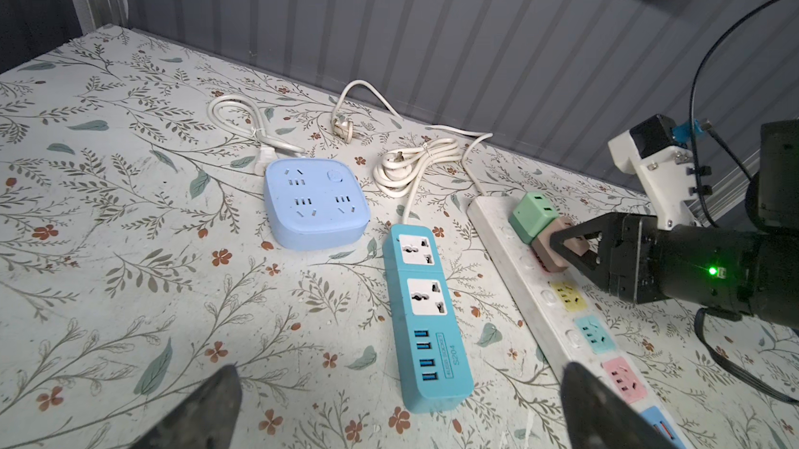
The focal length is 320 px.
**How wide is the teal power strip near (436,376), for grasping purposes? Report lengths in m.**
0.055 m

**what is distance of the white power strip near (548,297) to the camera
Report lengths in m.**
0.339 m

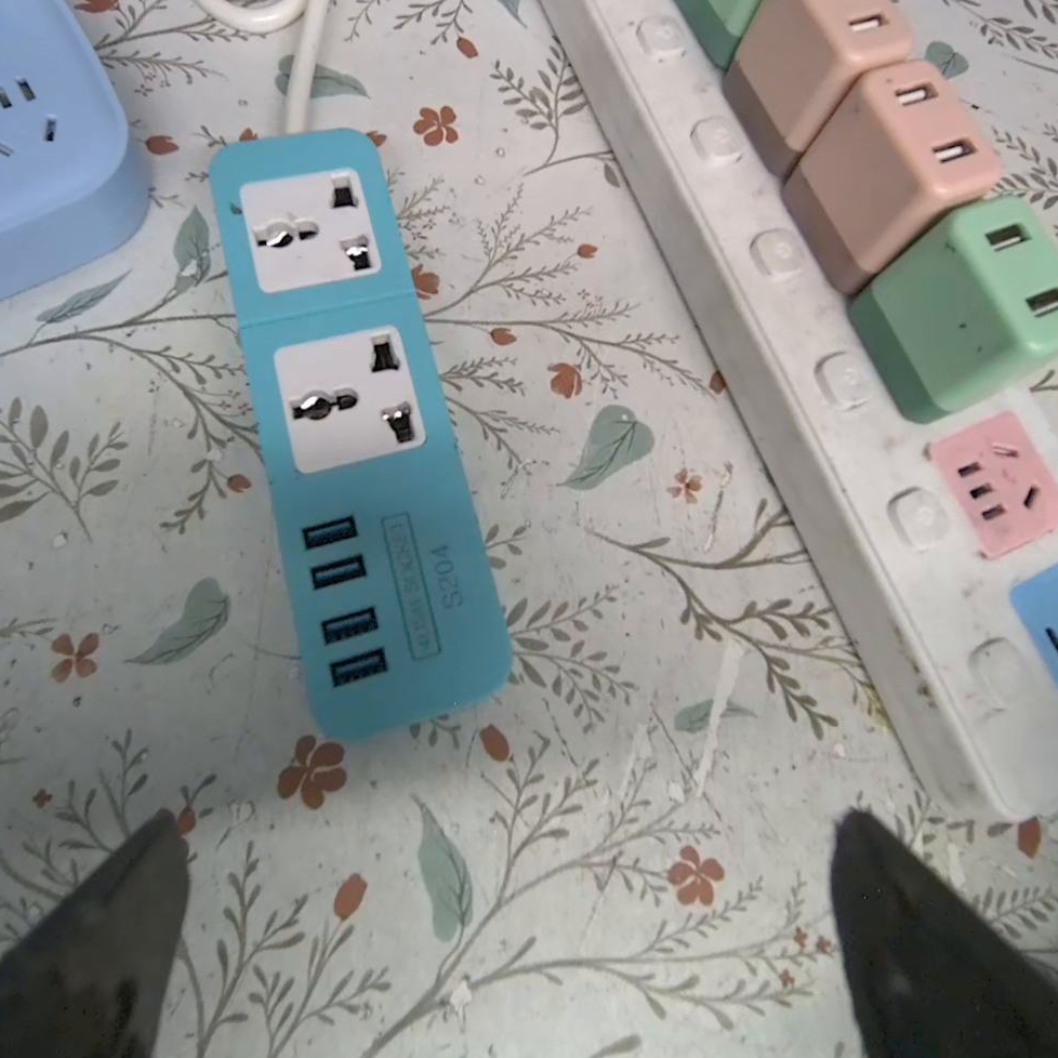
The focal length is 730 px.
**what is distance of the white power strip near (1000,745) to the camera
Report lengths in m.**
0.188 m

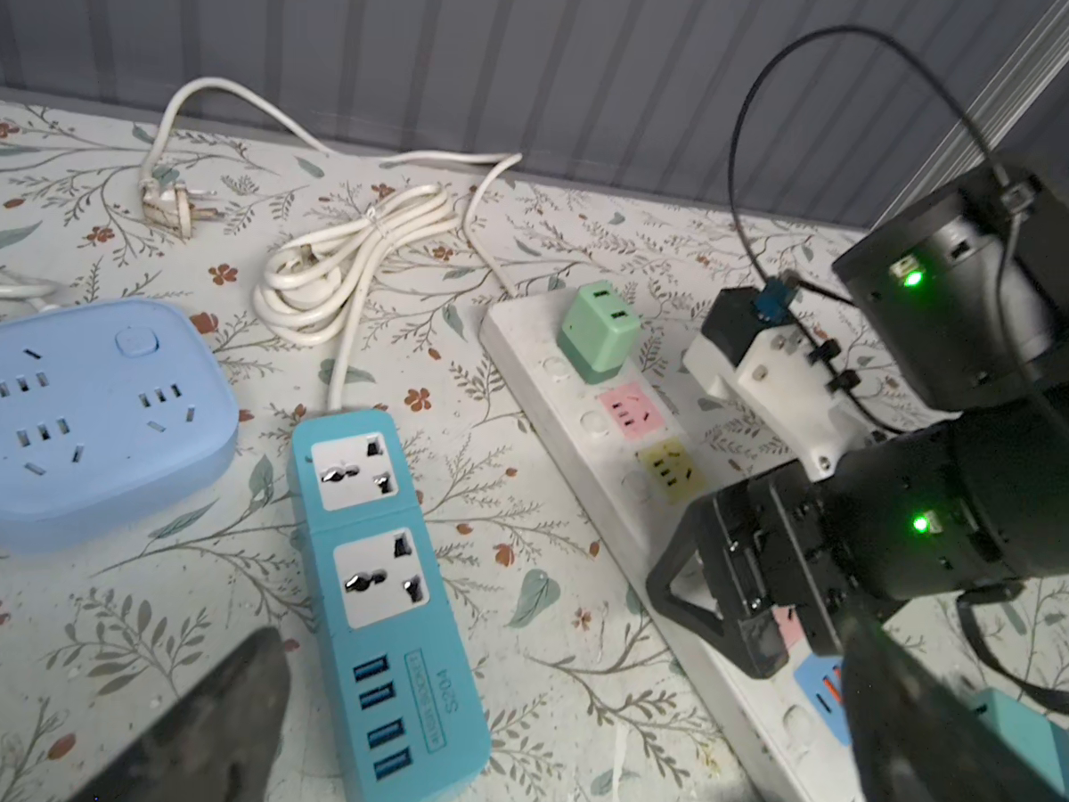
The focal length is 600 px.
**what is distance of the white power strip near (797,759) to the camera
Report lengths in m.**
0.266 m

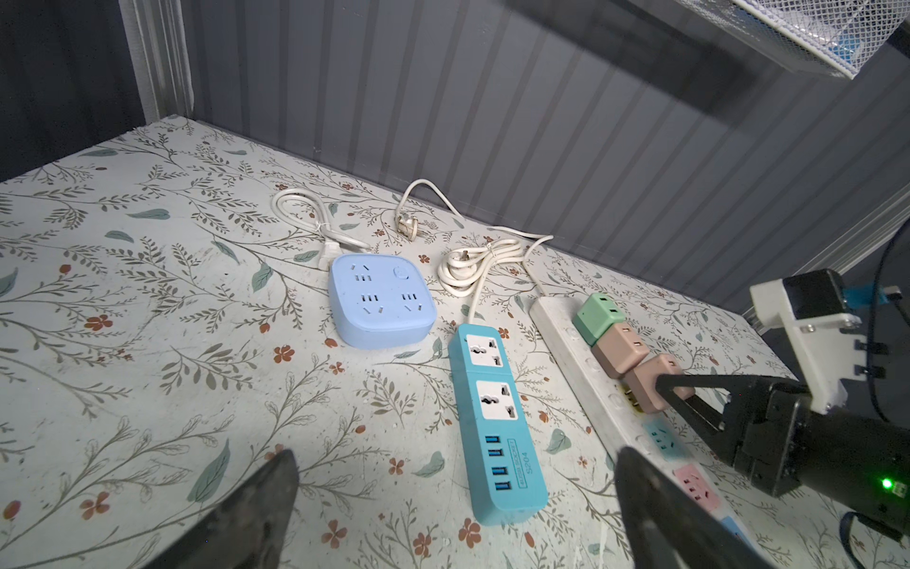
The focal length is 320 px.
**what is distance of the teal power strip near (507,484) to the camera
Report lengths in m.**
0.235 m

